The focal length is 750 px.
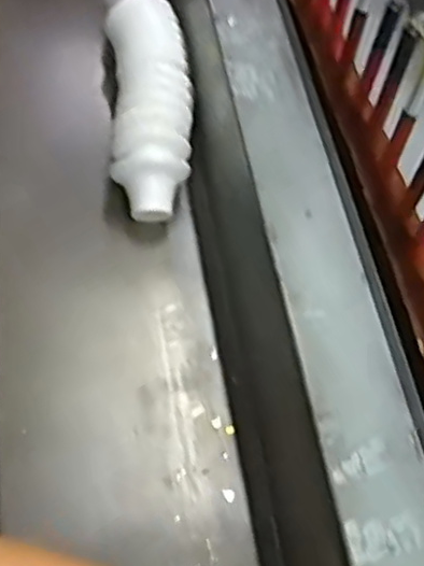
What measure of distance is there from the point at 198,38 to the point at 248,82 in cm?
20.6

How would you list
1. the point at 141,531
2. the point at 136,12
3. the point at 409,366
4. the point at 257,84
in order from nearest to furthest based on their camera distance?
the point at 409,366 < the point at 141,531 < the point at 257,84 < the point at 136,12

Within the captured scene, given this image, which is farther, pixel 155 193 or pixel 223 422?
pixel 155 193

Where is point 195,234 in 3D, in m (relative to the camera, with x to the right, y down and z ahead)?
(-0.021, -0.061, 0.948)

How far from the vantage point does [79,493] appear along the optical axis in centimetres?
76.4

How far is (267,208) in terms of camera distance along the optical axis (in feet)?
2.50

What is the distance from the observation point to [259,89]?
875 millimetres

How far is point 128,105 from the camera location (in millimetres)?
948

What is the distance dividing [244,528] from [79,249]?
39.5 centimetres

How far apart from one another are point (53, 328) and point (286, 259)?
30.2cm

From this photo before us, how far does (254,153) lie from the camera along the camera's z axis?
0.81 m

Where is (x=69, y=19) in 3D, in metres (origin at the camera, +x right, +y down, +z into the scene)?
(-0.280, -0.517, 1.517)

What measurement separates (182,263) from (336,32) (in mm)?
317

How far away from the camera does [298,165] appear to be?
800mm

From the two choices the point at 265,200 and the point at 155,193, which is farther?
the point at 155,193

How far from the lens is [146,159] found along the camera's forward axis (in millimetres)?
911

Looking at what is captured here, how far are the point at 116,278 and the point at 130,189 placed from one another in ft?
0.36

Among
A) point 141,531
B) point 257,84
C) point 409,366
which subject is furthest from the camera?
point 257,84

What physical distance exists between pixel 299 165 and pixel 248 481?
0.34 meters

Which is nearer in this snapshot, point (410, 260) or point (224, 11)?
point (410, 260)

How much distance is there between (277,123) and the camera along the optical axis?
84.3 centimetres

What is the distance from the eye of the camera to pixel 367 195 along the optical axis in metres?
0.77

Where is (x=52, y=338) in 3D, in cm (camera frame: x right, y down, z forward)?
(-18.2, 6.4, 85.5)
